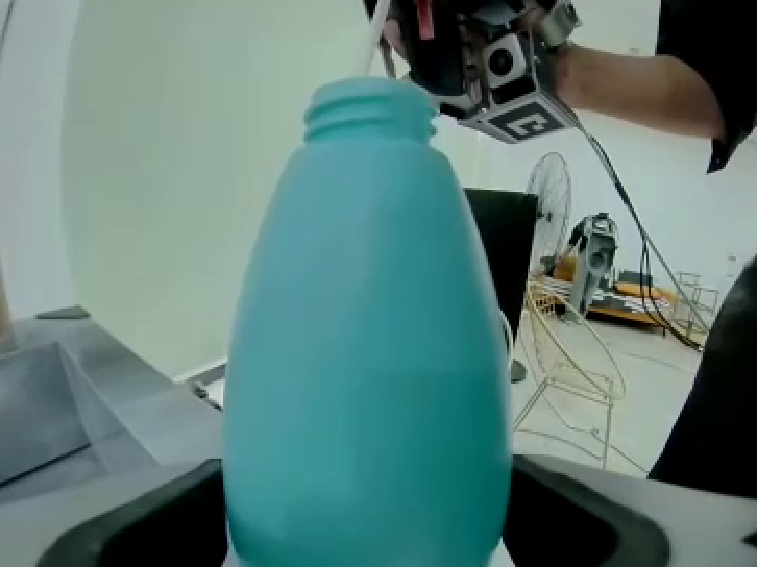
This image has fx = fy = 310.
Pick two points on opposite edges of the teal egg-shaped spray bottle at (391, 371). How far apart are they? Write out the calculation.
True size ≈ 7.2 cm
Edges: (228, 371), (505, 371)
Size in the image = 505 − 228 = 277 px
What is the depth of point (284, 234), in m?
0.075
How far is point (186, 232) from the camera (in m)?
0.688
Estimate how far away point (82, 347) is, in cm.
24.3
